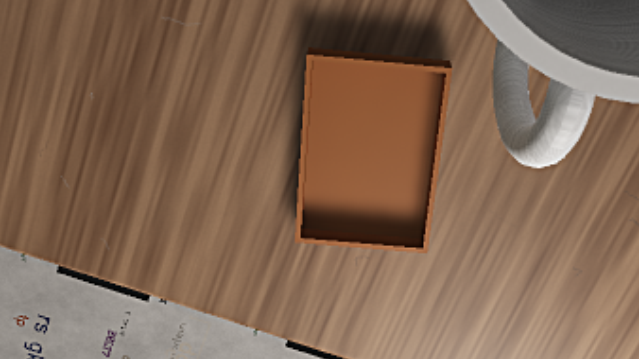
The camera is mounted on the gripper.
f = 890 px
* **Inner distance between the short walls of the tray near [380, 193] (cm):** 6.1
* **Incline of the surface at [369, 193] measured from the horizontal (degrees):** 0
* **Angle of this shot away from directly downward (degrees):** 21
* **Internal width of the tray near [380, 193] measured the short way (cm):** 4.2
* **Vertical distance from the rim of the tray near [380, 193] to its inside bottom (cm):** 0.8
